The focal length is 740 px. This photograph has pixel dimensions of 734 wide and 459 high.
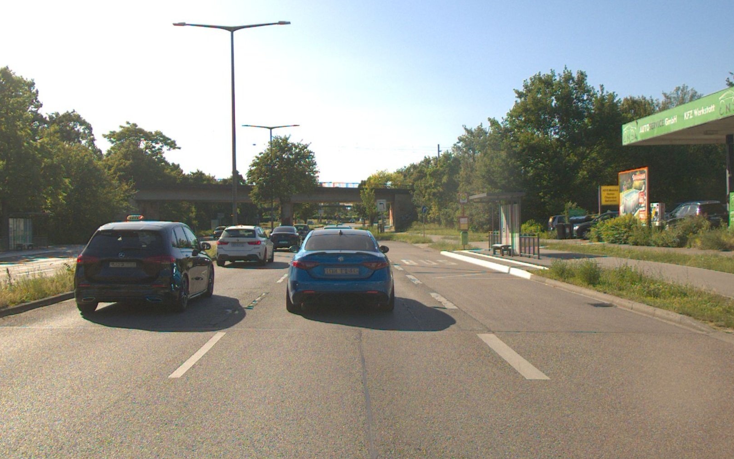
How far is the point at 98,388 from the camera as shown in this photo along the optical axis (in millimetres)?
6889

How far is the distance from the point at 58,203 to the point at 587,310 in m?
53.8

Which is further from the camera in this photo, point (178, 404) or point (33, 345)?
point (33, 345)

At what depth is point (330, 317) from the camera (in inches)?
480

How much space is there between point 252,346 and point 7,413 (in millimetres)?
3655

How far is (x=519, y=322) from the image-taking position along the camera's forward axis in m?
11.9

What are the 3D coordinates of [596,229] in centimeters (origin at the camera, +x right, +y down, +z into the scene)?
(1281, -2, 4127)

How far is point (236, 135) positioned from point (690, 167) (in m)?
35.7

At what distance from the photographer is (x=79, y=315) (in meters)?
11.5

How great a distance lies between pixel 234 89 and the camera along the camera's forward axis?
4050 centimetres

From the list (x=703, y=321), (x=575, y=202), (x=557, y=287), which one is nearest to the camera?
(x=703, y=321)

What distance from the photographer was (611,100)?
58985 millimetres

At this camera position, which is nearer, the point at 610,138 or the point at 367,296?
the point at 367,296

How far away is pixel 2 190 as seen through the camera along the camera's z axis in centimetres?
5478

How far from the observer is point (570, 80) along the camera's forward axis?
63.8m

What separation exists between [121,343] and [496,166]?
55.2 m

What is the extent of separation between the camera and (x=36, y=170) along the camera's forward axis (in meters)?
55.3

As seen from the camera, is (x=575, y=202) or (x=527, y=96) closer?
(x=575, y=202)

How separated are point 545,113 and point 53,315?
53867mm

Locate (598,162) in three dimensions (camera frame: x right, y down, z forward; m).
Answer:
(21.64, -5.95, 68.90)

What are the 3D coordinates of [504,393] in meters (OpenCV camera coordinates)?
(1.30, 1.48, 7.00)

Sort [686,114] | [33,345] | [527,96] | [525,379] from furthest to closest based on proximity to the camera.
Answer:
[527,96] → [686,114] → [33,345] → [525,379]

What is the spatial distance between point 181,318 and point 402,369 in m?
5.30
